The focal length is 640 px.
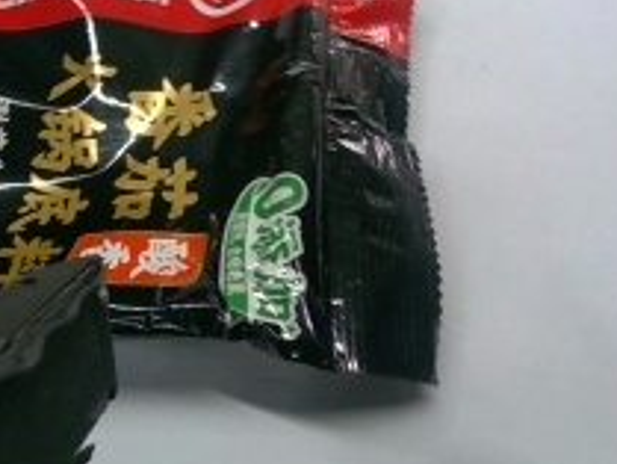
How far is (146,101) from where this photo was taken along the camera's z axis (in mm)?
180

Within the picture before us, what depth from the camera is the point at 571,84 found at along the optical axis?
20.4 cm

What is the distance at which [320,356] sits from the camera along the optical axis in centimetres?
13.7

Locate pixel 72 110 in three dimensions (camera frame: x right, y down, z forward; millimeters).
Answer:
(-64, -33, 178)

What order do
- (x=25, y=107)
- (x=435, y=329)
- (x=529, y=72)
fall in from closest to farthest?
(x=435, y=329) → (x=25, y=107) → (x=529, y=72)

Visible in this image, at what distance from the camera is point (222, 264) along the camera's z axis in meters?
0.14

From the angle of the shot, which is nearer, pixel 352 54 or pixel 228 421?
pixel 228 421

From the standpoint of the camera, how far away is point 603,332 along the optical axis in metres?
0.16

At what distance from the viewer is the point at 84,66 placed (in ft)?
0.60

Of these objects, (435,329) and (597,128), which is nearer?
(435,329)

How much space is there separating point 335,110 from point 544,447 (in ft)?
0.33

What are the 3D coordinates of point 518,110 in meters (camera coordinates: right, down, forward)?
(0.066, -0.038, 0.200)

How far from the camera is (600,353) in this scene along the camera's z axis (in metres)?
0.15

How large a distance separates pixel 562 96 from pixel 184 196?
124 millimetres

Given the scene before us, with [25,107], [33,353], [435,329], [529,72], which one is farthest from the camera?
[529,72]

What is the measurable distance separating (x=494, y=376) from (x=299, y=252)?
0.189 ft

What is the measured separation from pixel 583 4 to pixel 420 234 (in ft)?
0.41

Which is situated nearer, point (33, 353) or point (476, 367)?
point (33, 353)

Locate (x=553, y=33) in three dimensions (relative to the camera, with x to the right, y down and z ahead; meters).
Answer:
(0.084, -0.068, 0.217)

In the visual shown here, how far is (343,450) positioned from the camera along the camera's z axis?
0.487 ft

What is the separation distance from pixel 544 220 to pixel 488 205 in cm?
1.6

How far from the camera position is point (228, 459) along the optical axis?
150 mm

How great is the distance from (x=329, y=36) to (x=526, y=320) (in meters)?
0.10
